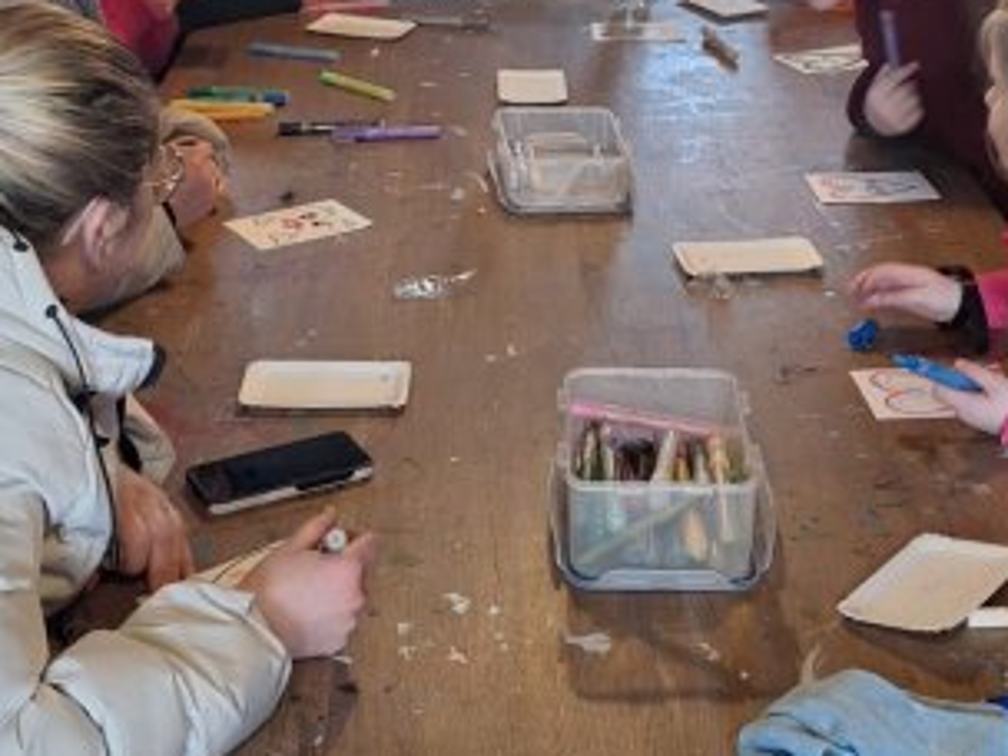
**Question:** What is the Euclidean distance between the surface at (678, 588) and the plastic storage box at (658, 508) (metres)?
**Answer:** 0.06

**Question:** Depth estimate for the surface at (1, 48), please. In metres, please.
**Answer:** 2.03

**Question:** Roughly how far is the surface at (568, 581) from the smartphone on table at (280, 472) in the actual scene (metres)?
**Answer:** 0.28

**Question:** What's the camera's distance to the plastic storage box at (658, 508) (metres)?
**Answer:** 2.09

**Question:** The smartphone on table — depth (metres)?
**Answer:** 2.24

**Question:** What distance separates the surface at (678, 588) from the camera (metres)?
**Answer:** 2.09

